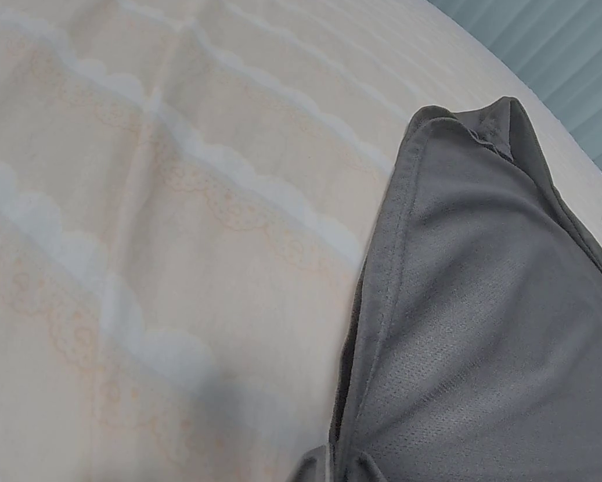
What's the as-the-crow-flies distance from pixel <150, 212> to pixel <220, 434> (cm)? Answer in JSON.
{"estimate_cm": 7.9}
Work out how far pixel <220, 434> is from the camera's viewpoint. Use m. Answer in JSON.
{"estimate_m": 0.076}
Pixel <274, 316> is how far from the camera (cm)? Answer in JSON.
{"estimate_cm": 10.2}
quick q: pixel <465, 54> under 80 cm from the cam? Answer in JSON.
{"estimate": true}
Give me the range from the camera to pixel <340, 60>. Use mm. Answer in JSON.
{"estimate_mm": 234}
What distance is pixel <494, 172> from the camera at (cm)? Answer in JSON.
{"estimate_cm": 25.5}
